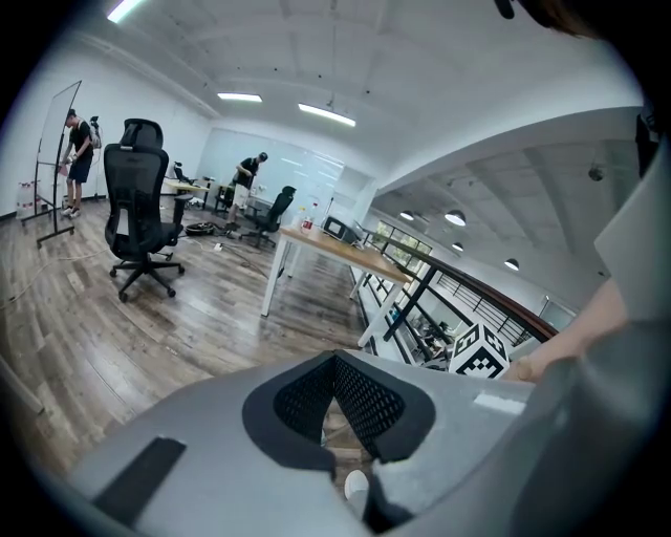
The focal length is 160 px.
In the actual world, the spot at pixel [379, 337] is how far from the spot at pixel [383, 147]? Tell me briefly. 15.0ft or so.
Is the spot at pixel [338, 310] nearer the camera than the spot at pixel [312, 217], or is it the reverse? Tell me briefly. The spot at pixel [312, 217] is closer.
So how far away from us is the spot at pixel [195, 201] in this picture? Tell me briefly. Maybe 10.0ft.
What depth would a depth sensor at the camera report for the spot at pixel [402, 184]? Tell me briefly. Estimated at 9.4ft.
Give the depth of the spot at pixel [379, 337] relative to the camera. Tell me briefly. It's about 5.1ft away.
